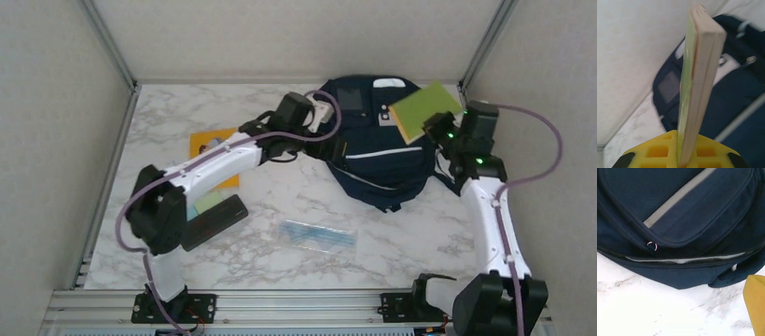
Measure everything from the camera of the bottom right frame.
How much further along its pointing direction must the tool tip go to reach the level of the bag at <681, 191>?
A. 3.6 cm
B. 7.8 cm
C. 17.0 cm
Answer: C. 17.0 cm
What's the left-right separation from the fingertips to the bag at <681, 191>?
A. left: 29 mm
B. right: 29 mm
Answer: B. right: 29 mm
